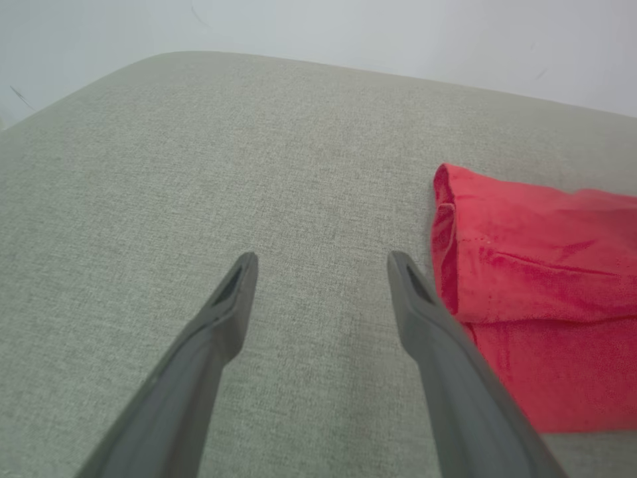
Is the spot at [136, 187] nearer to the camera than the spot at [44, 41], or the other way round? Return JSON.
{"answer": "spot at [136, 187]"}
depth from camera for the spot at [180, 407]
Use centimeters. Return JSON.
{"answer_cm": 6.0}
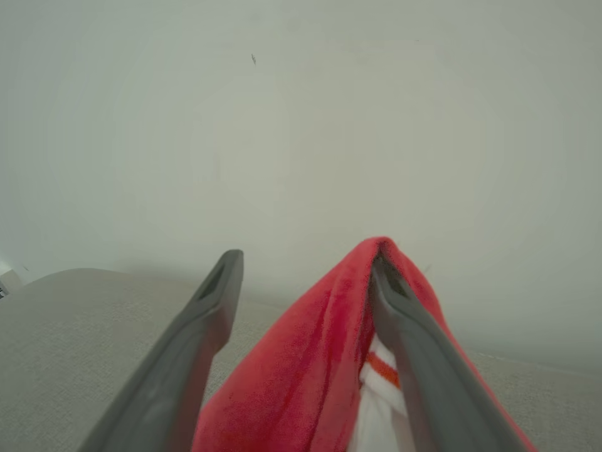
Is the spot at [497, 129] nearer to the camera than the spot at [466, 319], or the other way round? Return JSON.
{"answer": "spot at [497, 129]"}
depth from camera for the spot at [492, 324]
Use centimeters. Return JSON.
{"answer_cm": 36.3}
